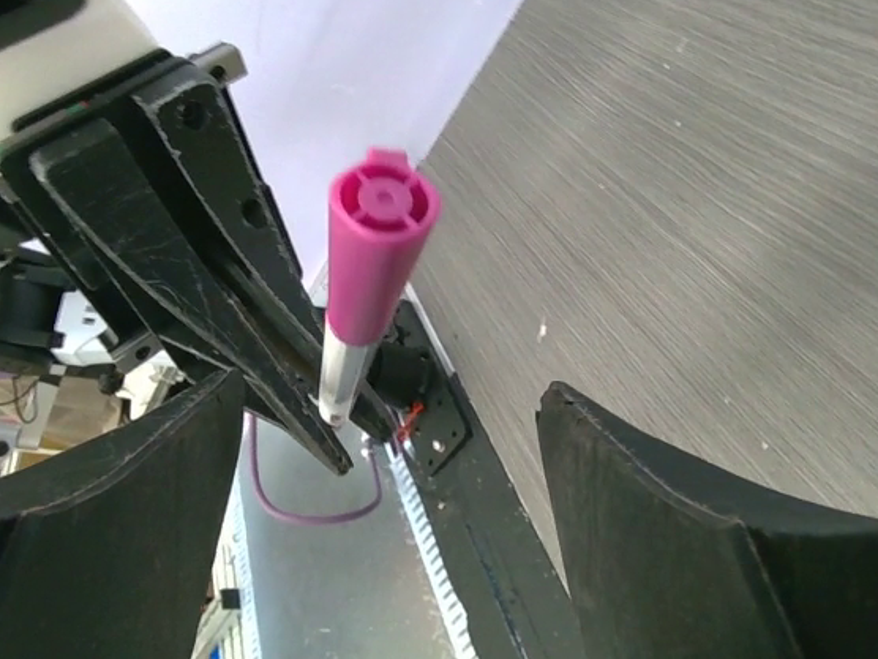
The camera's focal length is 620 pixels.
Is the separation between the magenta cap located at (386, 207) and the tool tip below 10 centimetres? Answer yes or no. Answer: yes
